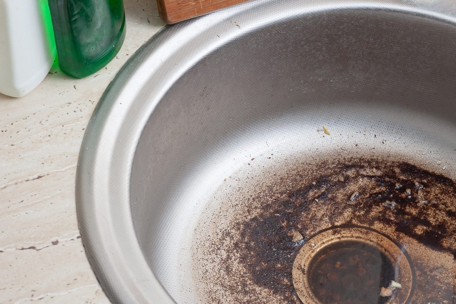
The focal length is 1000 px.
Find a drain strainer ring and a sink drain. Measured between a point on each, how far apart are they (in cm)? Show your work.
Drain strainer ring: at (366, 244), depth ≈ 93.0 cm
Sink drain: at (351, 276), depth ≈ 91.1 cm
Gap across the image ≈ 3.2 cm
Depth gap = 93.0 − 91.1 = 1.9 cm
Total distance = √(gap across the image² + depth gap²) = √(3.2² + 1.9²) = 3.7 cm
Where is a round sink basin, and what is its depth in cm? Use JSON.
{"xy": [352, 170], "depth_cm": 97.2}
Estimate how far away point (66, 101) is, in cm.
82.2
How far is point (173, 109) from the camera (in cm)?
86.3
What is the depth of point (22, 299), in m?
0.722
